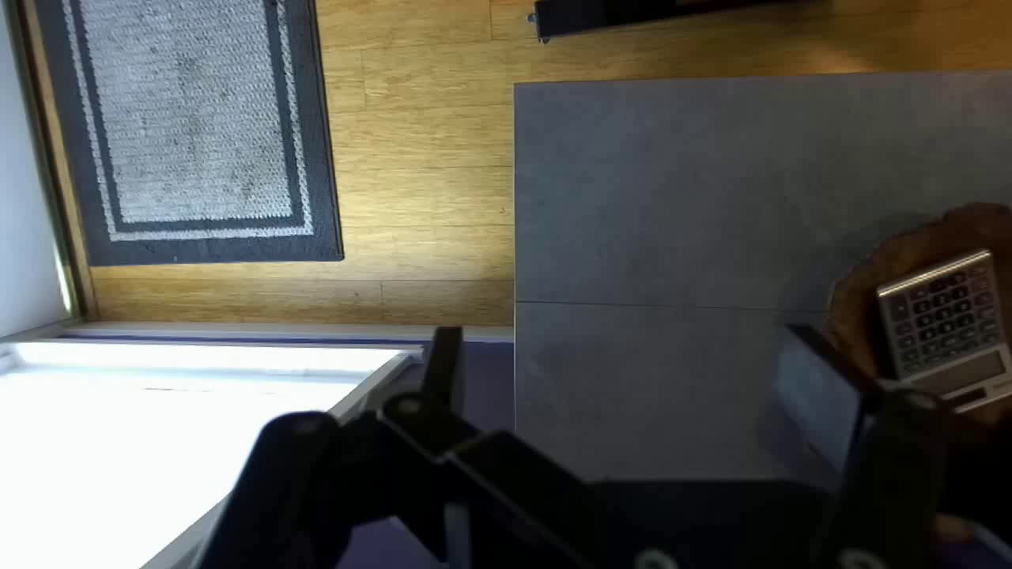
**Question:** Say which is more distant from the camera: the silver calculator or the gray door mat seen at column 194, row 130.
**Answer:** gray door mat

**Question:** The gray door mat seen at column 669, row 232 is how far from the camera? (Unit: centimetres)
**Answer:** 58.4

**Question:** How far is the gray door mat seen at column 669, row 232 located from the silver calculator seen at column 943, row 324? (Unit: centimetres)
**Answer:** 25.7

